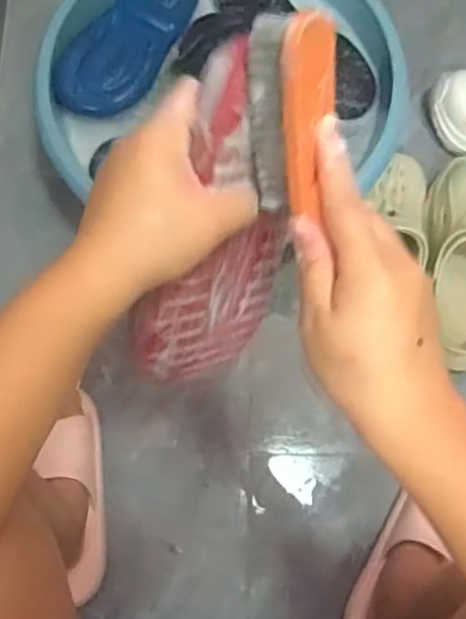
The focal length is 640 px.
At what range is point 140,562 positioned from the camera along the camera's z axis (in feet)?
2.631

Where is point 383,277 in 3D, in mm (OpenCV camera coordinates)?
(71, -15, 312)

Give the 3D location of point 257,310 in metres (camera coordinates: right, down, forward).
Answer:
(0.016, 0.001, 0.445)

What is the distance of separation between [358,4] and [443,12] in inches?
11.11

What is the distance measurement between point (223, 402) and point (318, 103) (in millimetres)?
585

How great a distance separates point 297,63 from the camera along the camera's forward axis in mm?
294

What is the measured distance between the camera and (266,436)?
33.61 inches

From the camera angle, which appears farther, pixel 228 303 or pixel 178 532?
pixel 178 532

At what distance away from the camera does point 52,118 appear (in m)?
0.796

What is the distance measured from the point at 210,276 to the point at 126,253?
0.267 ft

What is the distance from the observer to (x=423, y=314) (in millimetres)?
329

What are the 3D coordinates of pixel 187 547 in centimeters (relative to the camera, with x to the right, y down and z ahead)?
(-6.0, 30.6, 81.5)

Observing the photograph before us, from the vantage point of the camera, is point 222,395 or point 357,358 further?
point 222,395

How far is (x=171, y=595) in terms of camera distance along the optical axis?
0.796 m

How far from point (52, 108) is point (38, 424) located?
58.4 cm

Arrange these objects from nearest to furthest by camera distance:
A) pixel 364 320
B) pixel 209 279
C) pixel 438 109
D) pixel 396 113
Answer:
1. pixel 364 320
2. pixel 209 279
3. pixel 396 113
4. pixel 438 109

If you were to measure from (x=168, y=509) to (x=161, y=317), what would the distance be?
1.691 feet

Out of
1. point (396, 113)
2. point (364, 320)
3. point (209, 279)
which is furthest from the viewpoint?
point (396, 113)

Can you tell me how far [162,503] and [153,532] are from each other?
0.038 m

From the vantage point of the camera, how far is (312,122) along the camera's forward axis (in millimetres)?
315

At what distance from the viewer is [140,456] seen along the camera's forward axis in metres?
0.834

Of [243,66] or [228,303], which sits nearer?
[243,66]

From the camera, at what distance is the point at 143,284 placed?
32.1 cm
